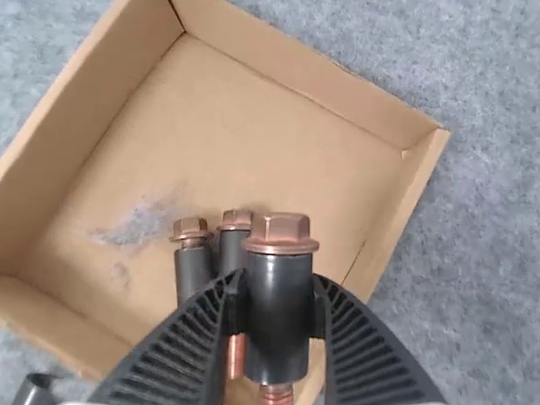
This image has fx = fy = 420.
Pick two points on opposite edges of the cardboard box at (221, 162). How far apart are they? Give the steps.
Physical size ≈ 16.3 cm
Edges: (98, 377), (292, 40)
Size in the image = √((292 − 98)² + (377 − 40)²) = 389 px
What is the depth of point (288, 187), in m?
0.215
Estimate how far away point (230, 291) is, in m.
0.114
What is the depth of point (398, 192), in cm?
19.8
